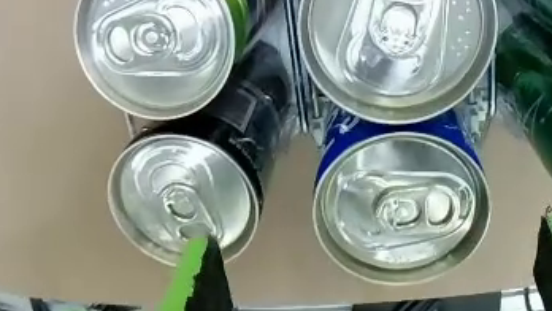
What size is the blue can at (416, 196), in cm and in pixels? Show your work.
True span ≈ 5.0 cm
Opposite edges: (314, 194), (487, 199)
Span in pixels = sqrt((487 - 314)^2 + (199 - 194)^2) = 173 px
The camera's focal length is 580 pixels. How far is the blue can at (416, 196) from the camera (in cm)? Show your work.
Distance from the camera = focal length * true span / span in pixels = 580 * 5.0 / 173 = 16.8 cm
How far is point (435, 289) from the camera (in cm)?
33.9
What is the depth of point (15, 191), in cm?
33.0
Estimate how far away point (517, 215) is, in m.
0.321
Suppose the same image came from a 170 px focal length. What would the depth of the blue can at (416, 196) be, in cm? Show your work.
Distance from the camera = focal length * true span / span in pixels = 170 * 5.0 / 173 = 4.9 cm
